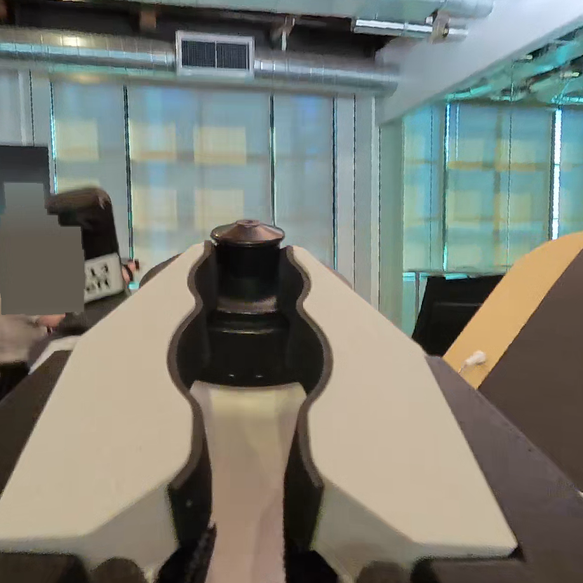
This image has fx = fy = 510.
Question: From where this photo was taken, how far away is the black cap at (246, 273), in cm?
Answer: 13.5 centimeters

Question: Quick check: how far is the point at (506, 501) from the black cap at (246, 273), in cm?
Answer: 8.3 centimeters

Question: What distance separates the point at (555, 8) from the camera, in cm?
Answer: 337.2 centimeters

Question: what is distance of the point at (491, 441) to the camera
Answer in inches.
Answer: 3.1 inches

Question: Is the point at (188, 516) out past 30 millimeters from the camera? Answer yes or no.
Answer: yes

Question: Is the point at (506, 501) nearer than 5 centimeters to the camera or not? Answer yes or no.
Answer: no

